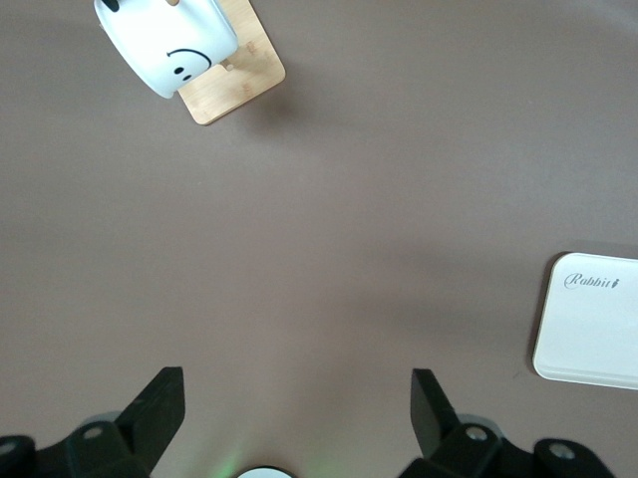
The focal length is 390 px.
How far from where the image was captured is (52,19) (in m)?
0.590

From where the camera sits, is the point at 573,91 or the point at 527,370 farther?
the point at 527,370

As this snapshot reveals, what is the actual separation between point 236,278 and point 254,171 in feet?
0.587

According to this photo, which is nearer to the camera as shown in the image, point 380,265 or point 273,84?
point 273,84

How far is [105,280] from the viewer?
0.652 metres

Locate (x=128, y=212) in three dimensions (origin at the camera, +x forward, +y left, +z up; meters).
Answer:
(0.633, 0.320, 0.051)

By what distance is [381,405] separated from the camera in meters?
0.676

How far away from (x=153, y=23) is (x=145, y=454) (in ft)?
1.002

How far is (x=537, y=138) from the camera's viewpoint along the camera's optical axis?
0.601 metres

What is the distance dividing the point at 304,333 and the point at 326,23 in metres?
0.494

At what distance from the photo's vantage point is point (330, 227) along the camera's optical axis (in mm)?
630

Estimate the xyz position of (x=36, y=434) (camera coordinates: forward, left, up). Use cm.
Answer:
(69.9, 52.1, -34.9)

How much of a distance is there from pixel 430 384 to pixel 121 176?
2.070ft

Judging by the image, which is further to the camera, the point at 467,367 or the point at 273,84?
the point at 467,367

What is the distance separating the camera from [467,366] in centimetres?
66.2

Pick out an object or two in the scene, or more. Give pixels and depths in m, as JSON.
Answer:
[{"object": "rack", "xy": [240, 75], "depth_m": 0.588}, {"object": "cup", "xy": [170, 45], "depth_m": 0.309}]

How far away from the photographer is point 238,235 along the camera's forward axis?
635 mm

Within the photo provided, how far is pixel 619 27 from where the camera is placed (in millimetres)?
573
